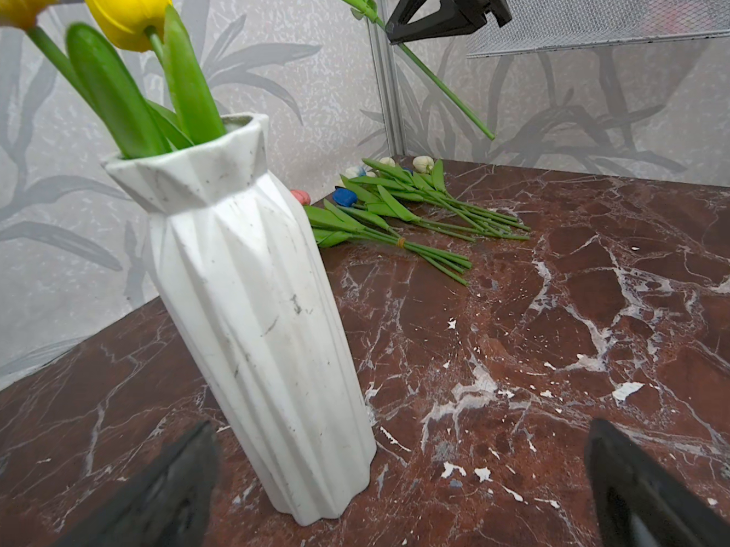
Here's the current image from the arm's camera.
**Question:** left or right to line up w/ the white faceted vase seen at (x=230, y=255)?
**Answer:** Pretty sure it's left.

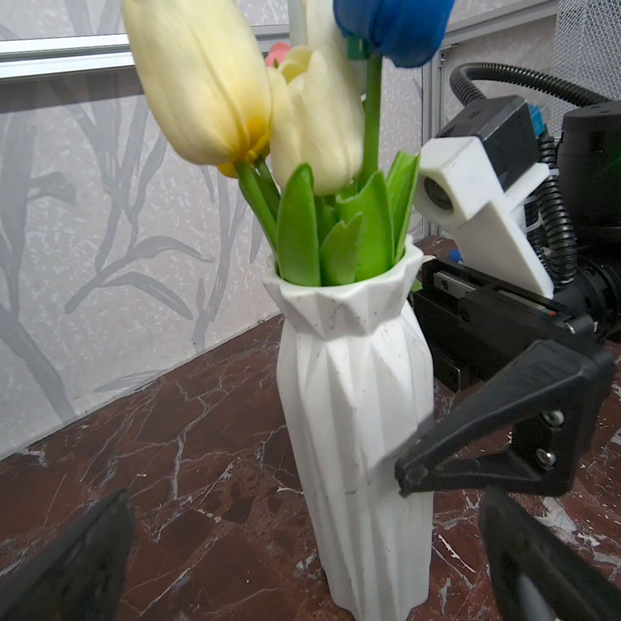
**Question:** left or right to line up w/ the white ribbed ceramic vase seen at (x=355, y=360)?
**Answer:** Pretty sure it's right.

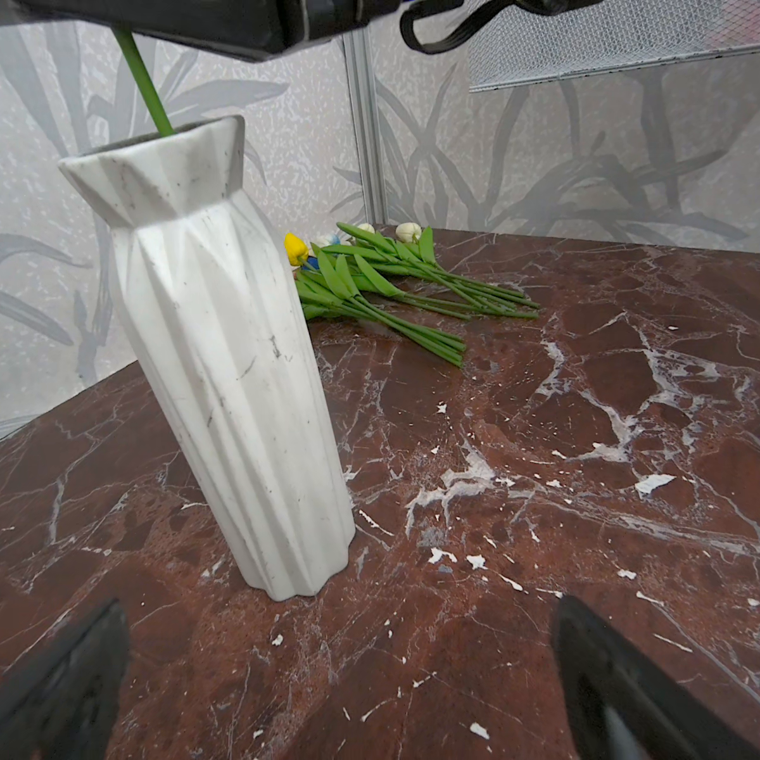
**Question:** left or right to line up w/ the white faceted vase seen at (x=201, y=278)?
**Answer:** Pretty sure it's left.

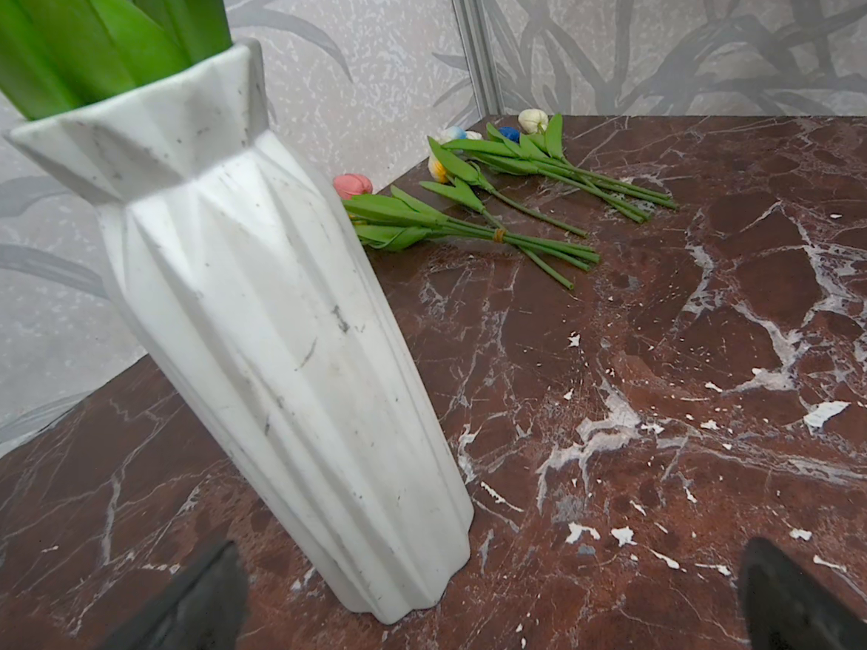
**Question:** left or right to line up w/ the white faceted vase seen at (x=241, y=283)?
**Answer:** Pretty sure it's left.

